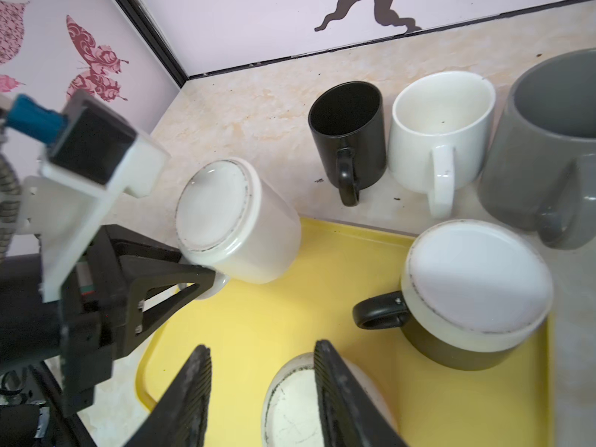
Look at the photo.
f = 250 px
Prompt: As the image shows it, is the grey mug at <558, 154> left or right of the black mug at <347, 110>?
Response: Right

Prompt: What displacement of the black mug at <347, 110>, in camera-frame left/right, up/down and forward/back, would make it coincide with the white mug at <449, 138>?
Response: 5.6 cm to the right, 5.9 cm down, 9.5 cm back

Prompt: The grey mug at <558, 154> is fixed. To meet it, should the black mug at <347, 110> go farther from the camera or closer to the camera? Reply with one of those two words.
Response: Closer

